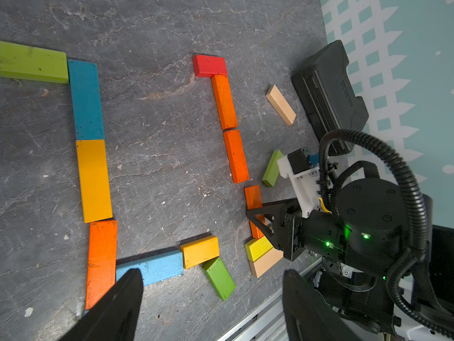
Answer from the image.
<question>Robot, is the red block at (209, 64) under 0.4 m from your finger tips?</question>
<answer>Yes</answer>
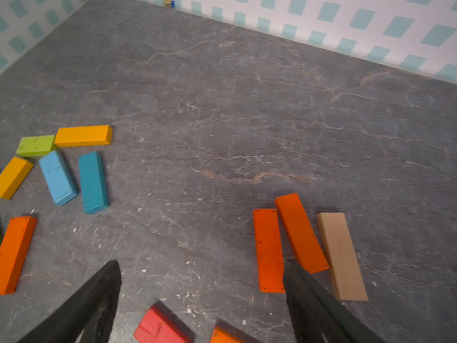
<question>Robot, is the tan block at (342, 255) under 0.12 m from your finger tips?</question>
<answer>No</answer>
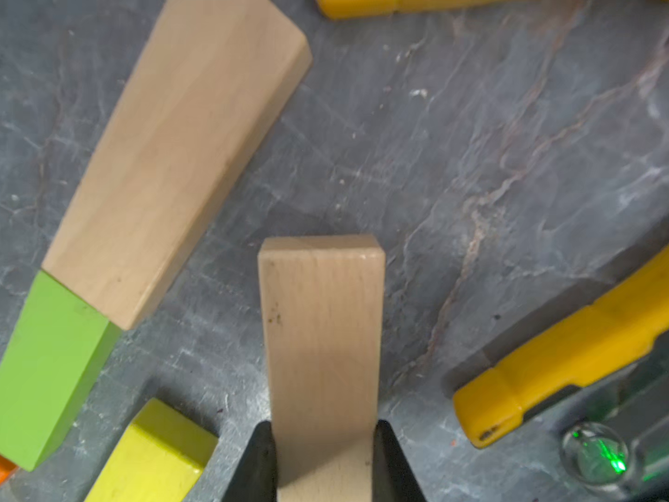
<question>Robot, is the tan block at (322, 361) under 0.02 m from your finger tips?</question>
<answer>No</answer>
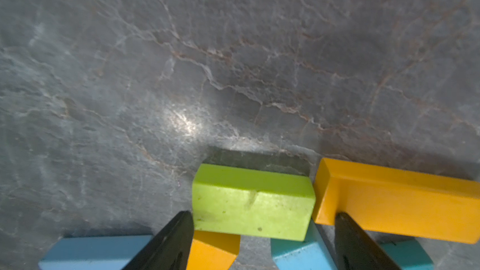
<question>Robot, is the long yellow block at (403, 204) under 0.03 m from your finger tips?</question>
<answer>No</answer>
